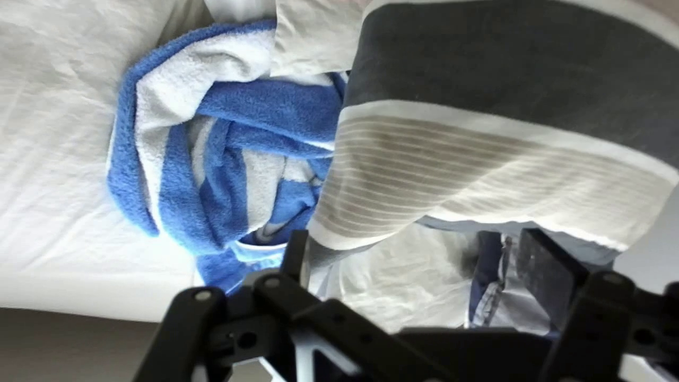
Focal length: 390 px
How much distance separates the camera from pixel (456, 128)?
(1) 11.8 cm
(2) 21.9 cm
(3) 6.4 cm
2
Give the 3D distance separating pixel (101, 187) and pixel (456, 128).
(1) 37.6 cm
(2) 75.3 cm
1
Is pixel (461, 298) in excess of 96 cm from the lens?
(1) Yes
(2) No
2
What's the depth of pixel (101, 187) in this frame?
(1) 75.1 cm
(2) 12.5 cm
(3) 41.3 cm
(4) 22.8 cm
3
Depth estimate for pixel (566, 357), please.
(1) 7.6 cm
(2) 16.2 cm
1
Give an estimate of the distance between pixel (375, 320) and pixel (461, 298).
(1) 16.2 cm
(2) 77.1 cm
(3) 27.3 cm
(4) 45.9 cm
1
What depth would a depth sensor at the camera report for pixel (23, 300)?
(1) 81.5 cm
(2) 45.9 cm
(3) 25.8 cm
2
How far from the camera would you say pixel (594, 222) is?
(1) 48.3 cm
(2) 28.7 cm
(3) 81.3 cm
2
